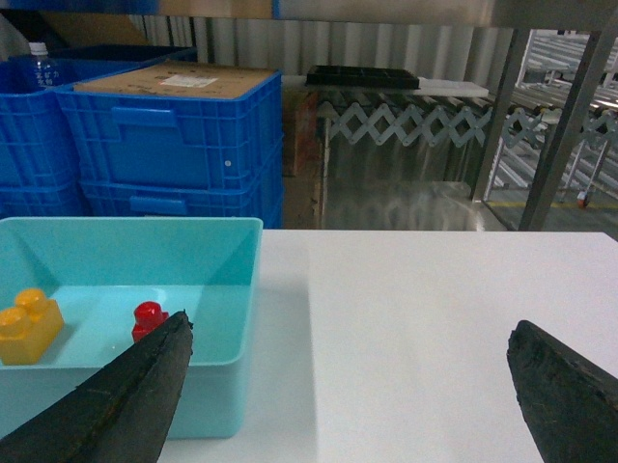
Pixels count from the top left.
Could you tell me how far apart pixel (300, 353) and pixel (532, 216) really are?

Roughly 89.9 cm in a straight line.

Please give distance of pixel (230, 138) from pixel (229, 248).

It's about 23.3 cm.

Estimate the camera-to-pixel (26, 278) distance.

That's 48.5 cm.

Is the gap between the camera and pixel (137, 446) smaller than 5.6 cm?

No.

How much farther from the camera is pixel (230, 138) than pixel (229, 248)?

I'd say 14.3 cm.

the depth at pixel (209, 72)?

Maybe 88.3 cm.

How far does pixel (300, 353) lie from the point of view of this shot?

It's roughly 43.3 cm from the lens.

